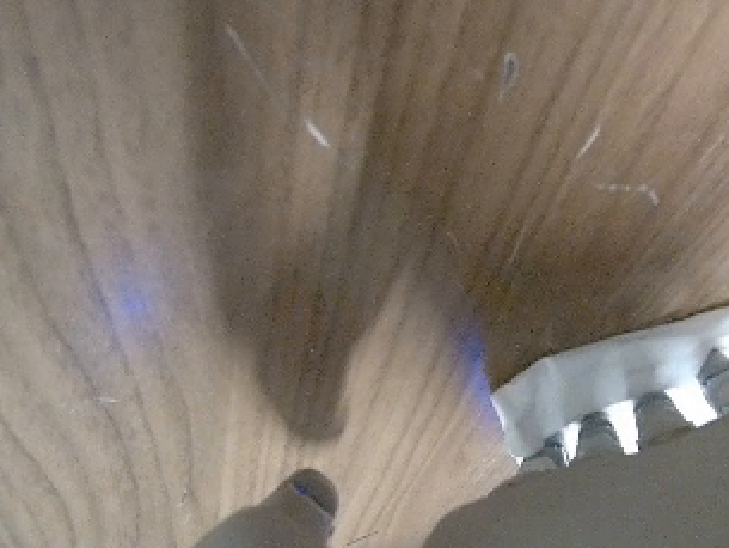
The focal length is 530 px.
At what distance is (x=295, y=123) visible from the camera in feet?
0.305

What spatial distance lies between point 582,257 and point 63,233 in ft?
0.322

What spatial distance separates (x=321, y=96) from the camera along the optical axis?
9.0 centimetres

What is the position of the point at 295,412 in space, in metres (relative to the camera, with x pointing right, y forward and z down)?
(-0.017, 0.153, 0.035)

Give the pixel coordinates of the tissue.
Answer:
[680, 350]

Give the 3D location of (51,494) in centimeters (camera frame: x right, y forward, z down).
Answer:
(-8.1, 17.0, 5.6)

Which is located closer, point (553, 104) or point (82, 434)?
point (553, 104)

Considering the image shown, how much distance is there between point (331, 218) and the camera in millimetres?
107

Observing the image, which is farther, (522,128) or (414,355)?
(414,355)

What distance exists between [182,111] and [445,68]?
3.9 centimetres

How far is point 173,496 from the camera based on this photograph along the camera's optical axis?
18.0 cm

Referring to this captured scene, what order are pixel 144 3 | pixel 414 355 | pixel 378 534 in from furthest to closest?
1. pixel 378 534
2. pixel 414 355
3. pixel 144 3

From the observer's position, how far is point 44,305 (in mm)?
118

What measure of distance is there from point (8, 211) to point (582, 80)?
0.094 m

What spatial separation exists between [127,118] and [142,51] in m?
0.011

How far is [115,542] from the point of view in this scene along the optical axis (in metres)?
0.200

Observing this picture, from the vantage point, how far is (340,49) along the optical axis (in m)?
0.085

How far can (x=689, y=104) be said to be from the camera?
0.294 feet
